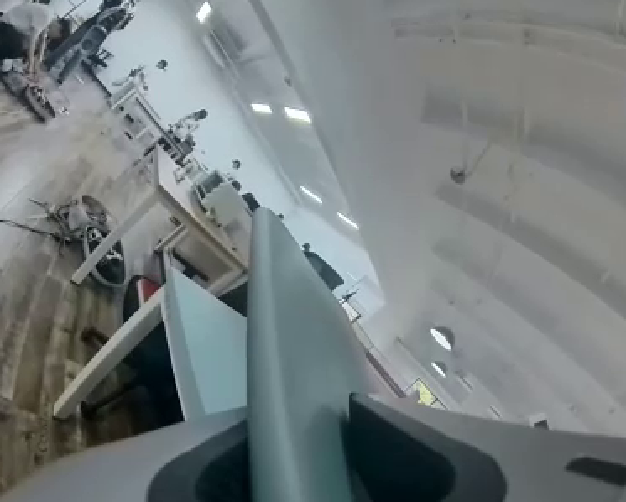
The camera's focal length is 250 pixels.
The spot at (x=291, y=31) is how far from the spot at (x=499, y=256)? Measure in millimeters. 3944 millimeters
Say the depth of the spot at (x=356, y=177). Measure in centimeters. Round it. 327 centimeters
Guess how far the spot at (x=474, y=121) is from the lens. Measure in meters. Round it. 2.43 meters
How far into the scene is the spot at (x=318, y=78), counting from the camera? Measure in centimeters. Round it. 235 centimeters
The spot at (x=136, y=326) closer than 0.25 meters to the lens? no
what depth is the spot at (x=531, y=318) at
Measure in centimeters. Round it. 328 centimeters
